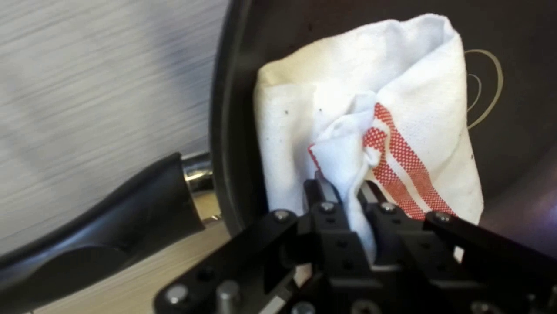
### how far behind the spot at (348, 220), depth-wise, is the spot at (402, 112)? No need to be exact.
4 centimetres

